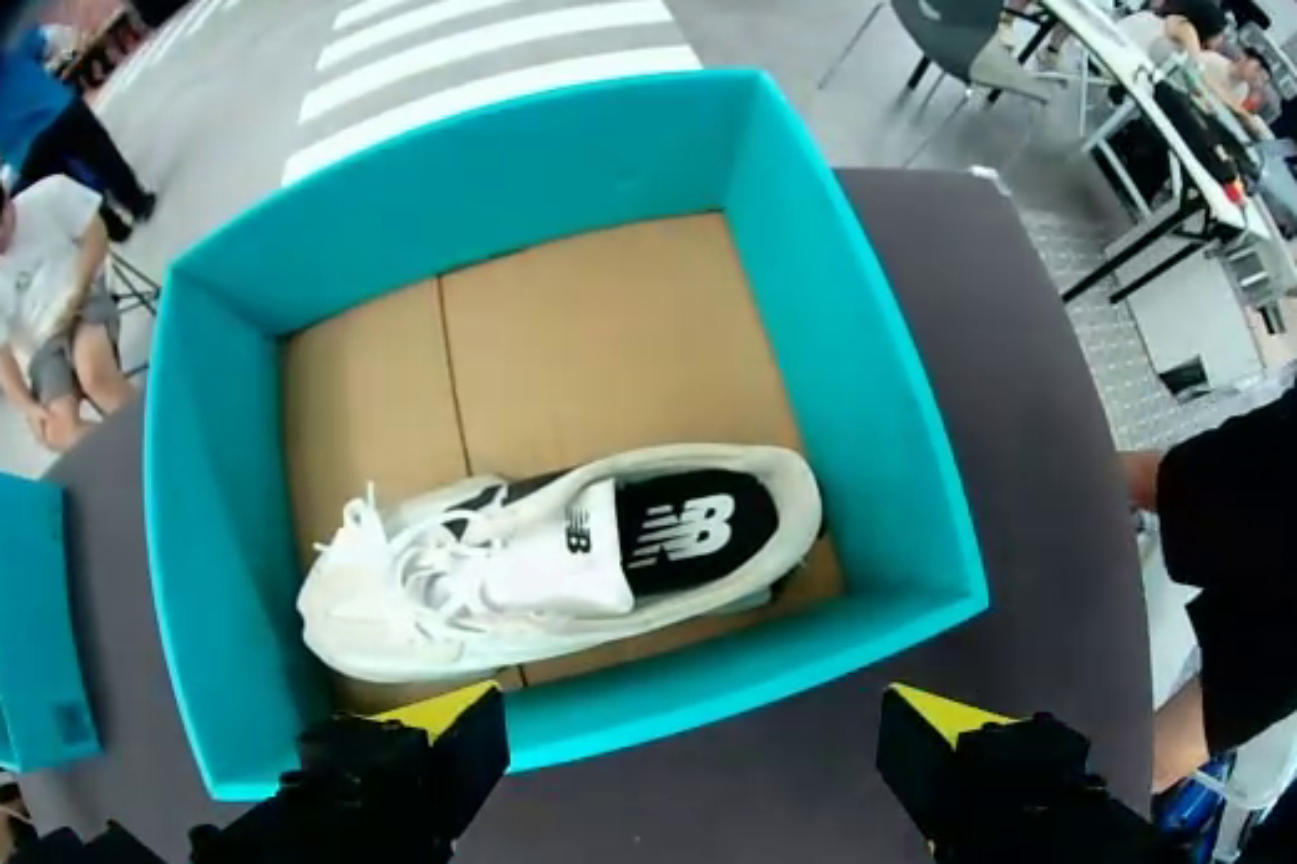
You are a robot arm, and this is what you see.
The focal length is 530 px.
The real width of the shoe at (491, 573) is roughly 7.3 centimetres.
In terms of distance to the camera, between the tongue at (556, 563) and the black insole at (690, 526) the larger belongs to the black insole.
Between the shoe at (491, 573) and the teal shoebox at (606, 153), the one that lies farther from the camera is the teal shoebox.
